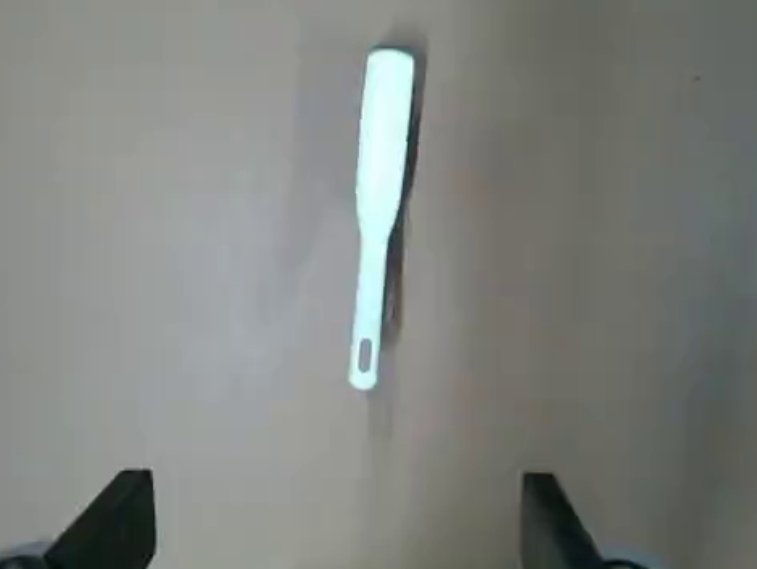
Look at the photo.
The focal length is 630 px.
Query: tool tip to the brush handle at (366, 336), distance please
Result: The gap from the gripper tips to the brush handle at (366, 336) is around 370 millimetres.
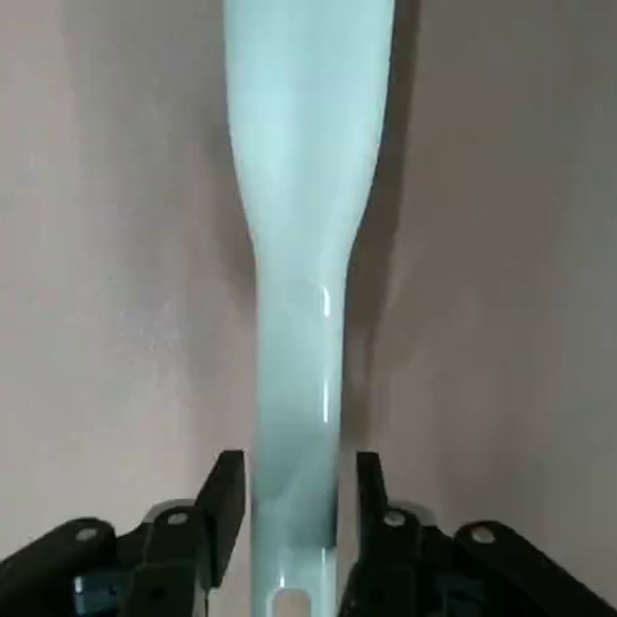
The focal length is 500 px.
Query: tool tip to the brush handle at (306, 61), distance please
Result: The gap from the gripper tips to the brush handle at (306, 61) is around 117 millimetres.
